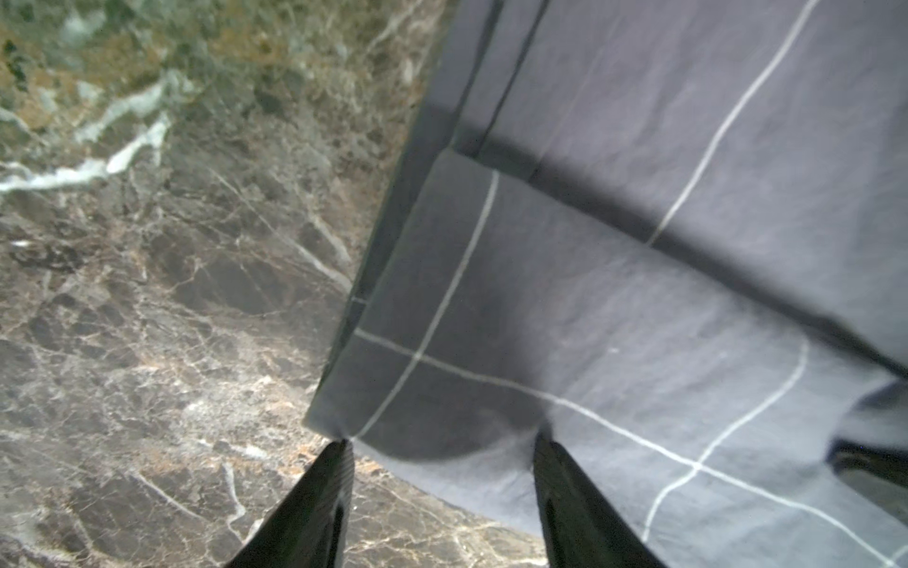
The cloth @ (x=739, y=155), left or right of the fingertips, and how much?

About 2.7 in right, I think.

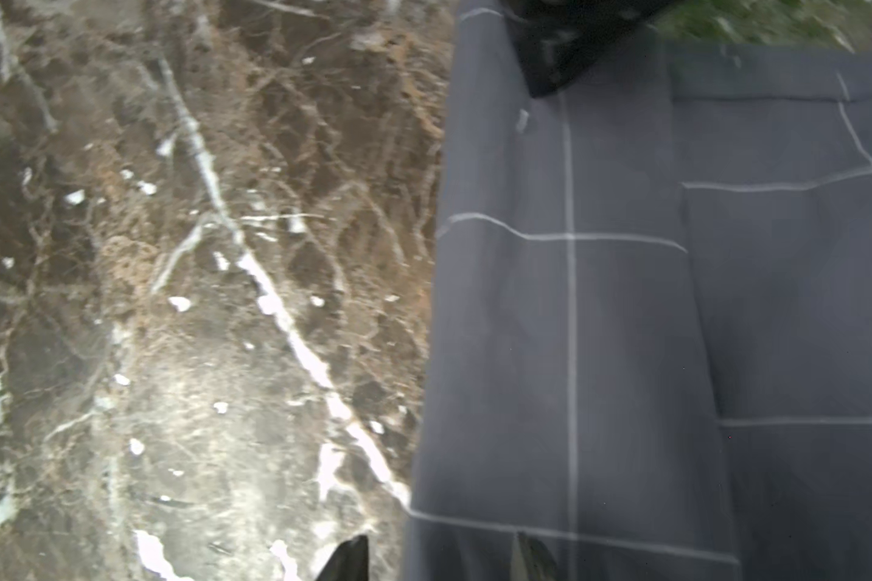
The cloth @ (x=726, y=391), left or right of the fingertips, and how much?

About 4.4 in right, I think.

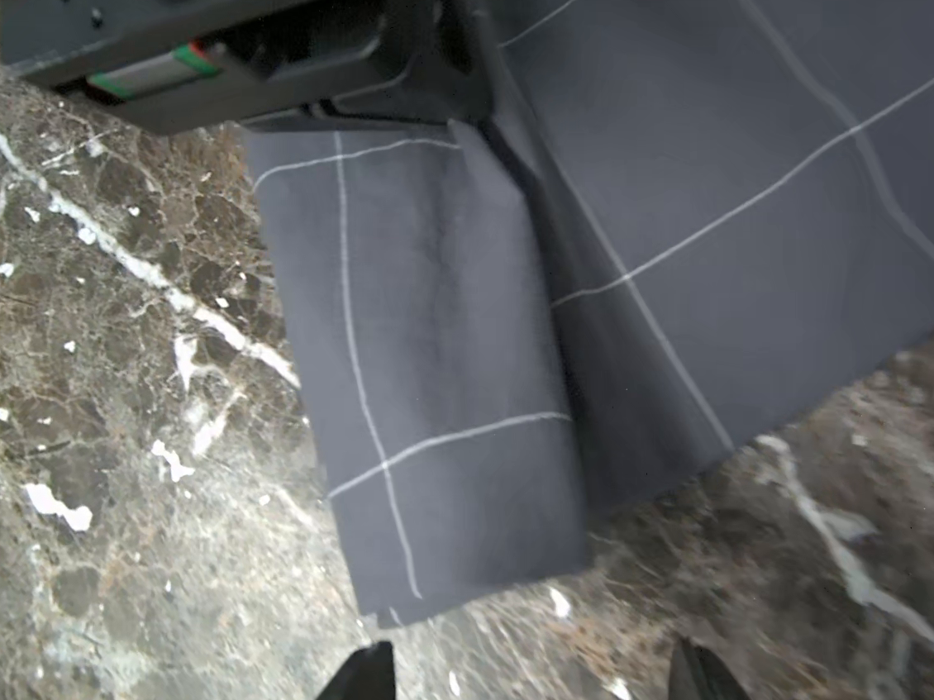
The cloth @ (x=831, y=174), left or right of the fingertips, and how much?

About 3.9 in right, I think.

